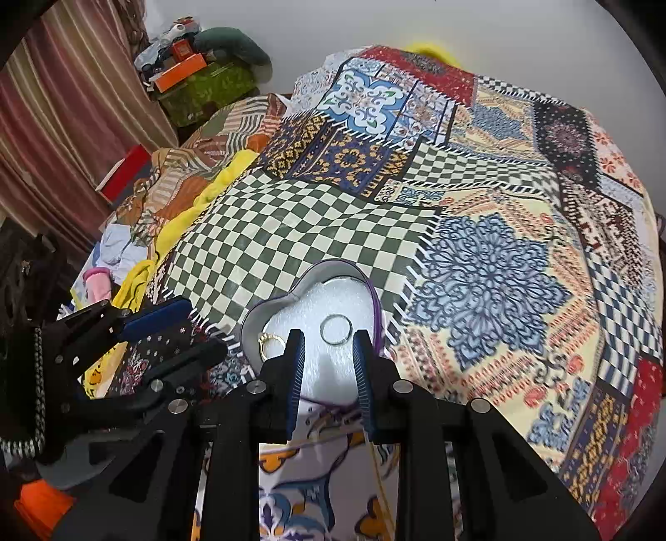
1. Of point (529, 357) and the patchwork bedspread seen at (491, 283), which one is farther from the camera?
My answer is the patchwork bedspread seen at (491, 283).
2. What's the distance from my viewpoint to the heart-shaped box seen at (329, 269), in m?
That's 0.183 m.
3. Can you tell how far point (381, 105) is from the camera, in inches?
Roughly 13.1 in from the viewpoint.
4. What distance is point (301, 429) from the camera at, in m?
Somewhere near 0.159 m.
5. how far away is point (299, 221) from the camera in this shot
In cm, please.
Approximately 24.8 cm.
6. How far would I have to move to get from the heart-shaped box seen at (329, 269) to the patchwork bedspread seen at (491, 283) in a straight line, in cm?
My estimate is 12.3 cm.
